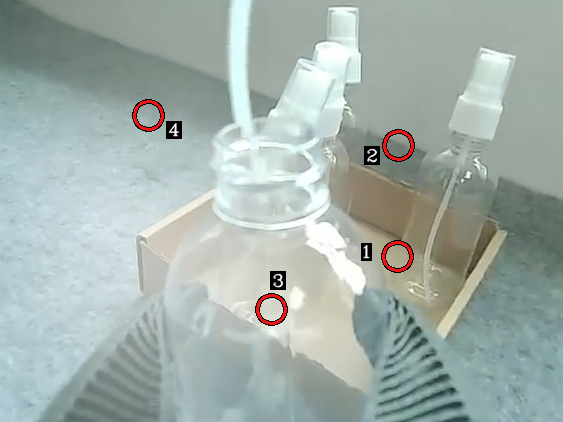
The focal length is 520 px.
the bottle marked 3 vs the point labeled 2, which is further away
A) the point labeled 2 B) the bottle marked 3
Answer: A) the point labeled 2
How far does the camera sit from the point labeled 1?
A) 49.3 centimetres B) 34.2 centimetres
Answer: B) 34.2 centimetres
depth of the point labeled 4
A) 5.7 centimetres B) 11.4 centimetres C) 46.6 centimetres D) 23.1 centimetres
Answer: C) 46.6 centimetres
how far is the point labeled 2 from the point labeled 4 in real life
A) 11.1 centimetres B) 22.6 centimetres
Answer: B) 22.6 centimetres
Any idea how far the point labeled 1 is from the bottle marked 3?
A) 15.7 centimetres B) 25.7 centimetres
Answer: B) 25.7 centimetres
